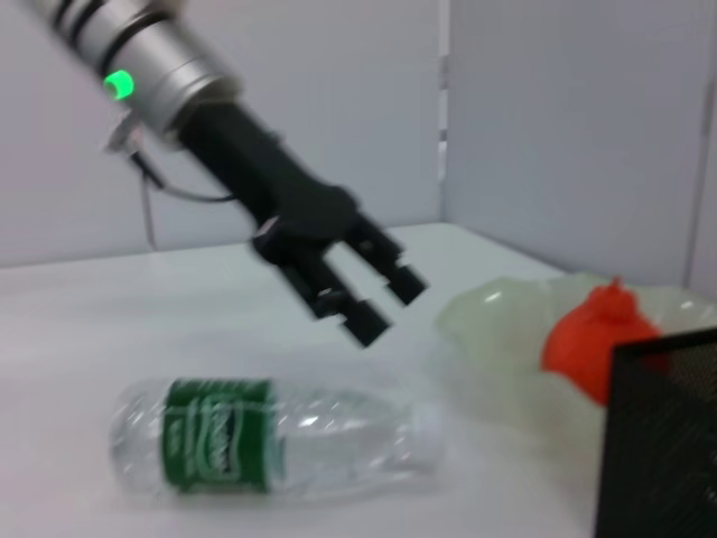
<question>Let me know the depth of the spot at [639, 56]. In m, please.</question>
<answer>Around 0.628 metres.</answer>
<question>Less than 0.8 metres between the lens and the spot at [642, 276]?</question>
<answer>Yes.</answer>
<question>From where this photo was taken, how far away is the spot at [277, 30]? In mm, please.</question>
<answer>Around 804 millimetres.</answer>
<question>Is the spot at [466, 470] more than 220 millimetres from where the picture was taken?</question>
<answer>Yes.</answer>
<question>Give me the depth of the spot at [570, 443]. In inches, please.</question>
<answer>Around 16.6 inches.</answer>
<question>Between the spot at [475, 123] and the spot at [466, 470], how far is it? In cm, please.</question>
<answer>Around 57.2 centimetres.</answer>
